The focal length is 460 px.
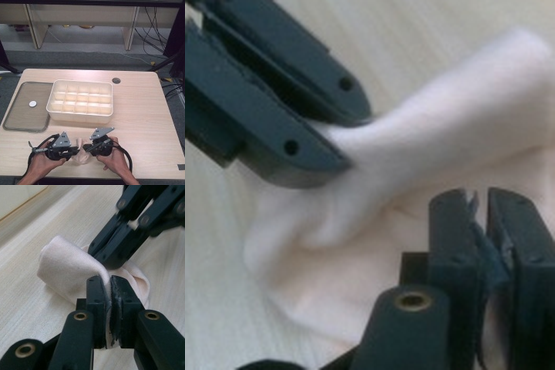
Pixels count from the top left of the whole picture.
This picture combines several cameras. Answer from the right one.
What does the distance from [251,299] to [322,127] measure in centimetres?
7.6

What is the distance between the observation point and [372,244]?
0.368ft

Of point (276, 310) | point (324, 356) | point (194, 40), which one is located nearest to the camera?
point (194, 40)

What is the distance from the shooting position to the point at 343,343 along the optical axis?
0.403 ft

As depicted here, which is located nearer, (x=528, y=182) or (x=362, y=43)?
(x=528, y=182)

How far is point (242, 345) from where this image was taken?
0.466 feet

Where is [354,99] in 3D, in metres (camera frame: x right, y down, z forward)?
(-0.003, -0.017, 0.095)

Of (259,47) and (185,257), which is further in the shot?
(185,257)

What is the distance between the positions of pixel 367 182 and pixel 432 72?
85 millimetres

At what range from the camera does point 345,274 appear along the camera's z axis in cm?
11.5

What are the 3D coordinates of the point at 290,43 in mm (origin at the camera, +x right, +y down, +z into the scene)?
(-15, -28, 92)

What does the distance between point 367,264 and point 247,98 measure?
48 mm

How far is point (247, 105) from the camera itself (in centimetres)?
8.8

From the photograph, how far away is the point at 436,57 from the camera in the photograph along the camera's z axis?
7.02 inches

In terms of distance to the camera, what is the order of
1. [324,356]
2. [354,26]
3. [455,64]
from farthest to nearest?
[354,26], [455,64], [324,356]

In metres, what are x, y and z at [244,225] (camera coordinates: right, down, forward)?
(-0.042, 0.014, 0.164)

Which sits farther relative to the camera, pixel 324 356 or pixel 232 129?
pixel 324 356

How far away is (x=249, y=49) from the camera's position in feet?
0.299

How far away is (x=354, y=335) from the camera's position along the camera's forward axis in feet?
0.392

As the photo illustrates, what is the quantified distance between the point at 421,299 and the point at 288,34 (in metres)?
0.058

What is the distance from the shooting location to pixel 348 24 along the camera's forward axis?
0.203m

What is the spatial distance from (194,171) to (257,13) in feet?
0.349

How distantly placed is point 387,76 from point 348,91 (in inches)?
3.51
